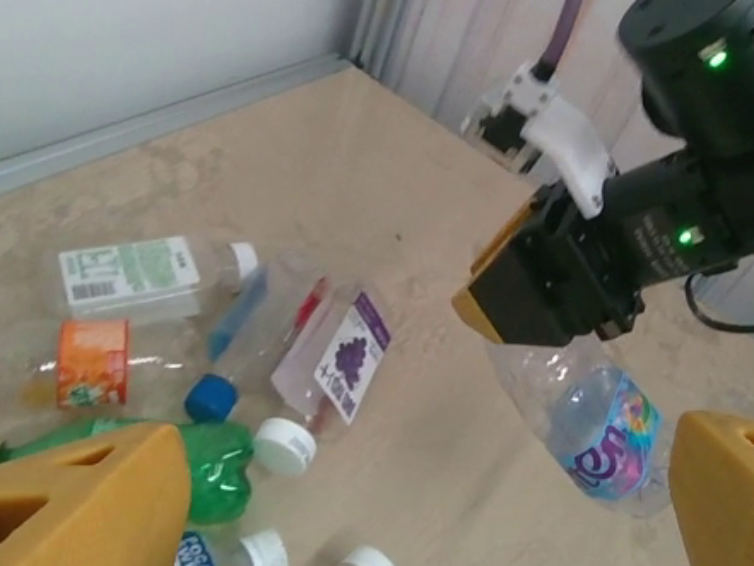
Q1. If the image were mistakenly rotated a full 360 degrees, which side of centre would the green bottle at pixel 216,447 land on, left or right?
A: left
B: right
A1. A

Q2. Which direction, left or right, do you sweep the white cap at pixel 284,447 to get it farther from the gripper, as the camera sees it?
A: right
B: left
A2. B

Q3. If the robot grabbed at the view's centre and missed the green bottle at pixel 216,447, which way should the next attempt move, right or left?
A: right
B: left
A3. B

